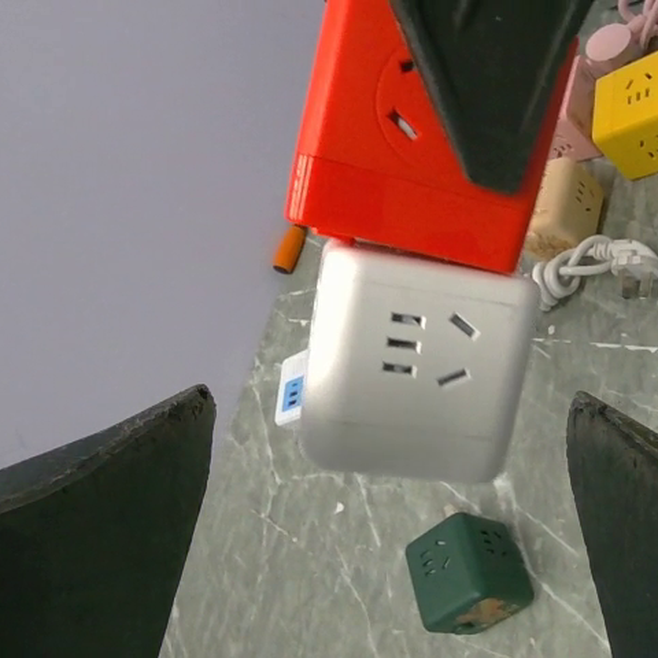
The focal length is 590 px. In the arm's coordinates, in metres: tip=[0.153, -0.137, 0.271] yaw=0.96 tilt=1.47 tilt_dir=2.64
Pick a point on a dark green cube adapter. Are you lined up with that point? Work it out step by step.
Dark green cube adapter: pixel (465, 562)
Spot straight below the gripper: (389, 402)
Error right in the image: about -0.144 m (measured in the arm's xy plane; from this camera angle, the point appears right of the landing spot)
Error up in the image: about 0.004 m
Image right, in the arm's axes = (cos(yaw), sin(yaw)) = (cos(0.96), sin(0.96)) = (0.574, 0.819)
Image up, in the arm's axes = (-sin(yaw), cos(yaw)) = (-0.819, 0.574)
Move = error right * image right + error up * image up = -0.144 * (0.574, 0.819) + 0.004 * (-0.819, 0.574) = (-0.086, -0.116) m
Target = tip + move = (0.153, -0.137) + (-0.086, -0.116) = (0.067, -0.253) m
Distance to move = sqrt((-0.086)^2 + (-0.116)^2) = 0.144 m
Lined up (within 0.02 m)? 0.144 >= 0.02, so no
